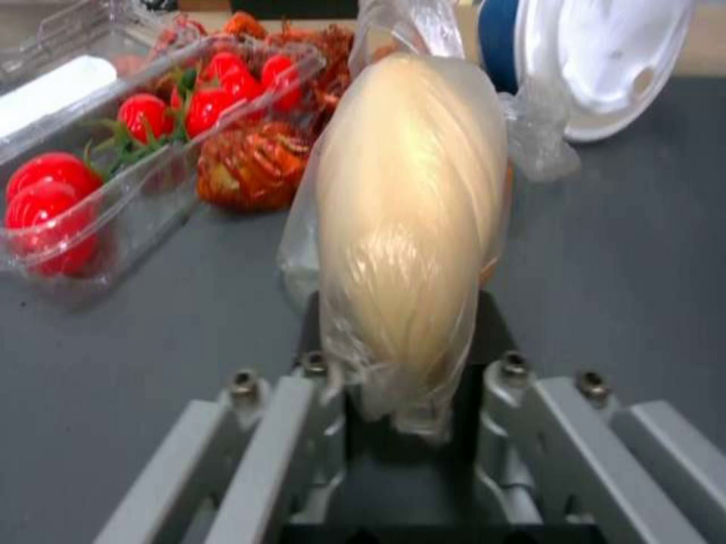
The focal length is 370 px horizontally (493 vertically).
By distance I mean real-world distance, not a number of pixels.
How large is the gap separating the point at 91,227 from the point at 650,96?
0.27 m

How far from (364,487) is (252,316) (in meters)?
0.07

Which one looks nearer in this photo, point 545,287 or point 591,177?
point 545,287

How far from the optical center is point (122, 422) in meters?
0.11

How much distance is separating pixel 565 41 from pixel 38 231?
0.782ft

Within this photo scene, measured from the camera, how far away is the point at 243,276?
5.99 inches

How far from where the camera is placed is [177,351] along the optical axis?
0.421ft

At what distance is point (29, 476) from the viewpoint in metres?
0.10

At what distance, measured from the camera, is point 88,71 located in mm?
261

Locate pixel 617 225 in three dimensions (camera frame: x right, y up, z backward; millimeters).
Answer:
(110, 15, -158)

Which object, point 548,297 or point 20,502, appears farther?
point 548,297

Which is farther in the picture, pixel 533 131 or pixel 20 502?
pixel 533 131

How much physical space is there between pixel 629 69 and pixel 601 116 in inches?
0.77

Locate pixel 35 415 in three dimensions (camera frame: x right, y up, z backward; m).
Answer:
(-0.104, -0.034, -0.115)

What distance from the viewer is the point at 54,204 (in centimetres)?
14.4

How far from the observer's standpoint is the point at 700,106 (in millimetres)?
234

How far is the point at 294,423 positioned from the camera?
68mm
